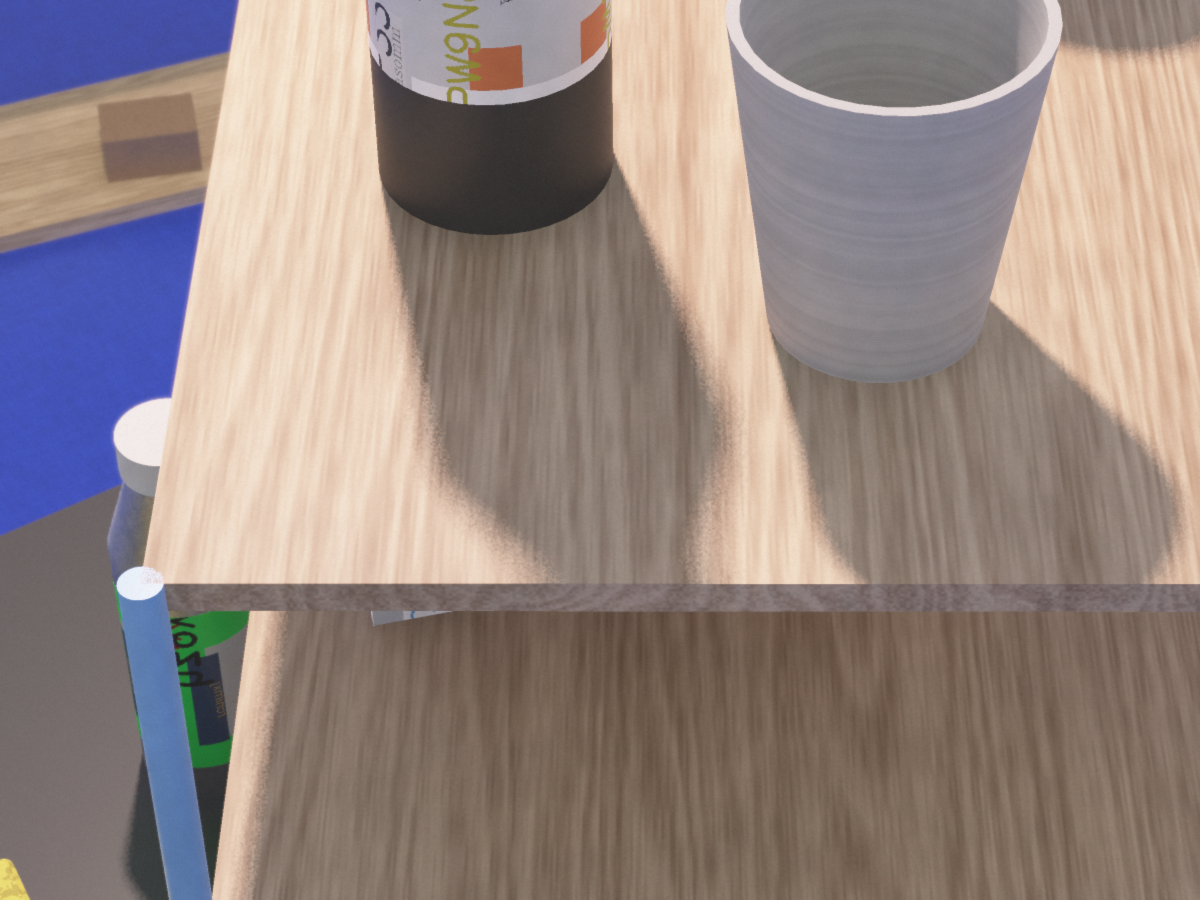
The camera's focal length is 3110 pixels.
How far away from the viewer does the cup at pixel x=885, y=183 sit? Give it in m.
around 0.679 m
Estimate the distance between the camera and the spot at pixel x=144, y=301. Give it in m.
around 2.610 m
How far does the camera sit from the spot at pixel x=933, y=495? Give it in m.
around 0.702 m
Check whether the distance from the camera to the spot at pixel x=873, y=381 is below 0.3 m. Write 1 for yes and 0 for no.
0
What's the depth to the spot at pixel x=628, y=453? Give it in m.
around 0.713 m
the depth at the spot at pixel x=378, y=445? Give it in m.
around 0.716 m
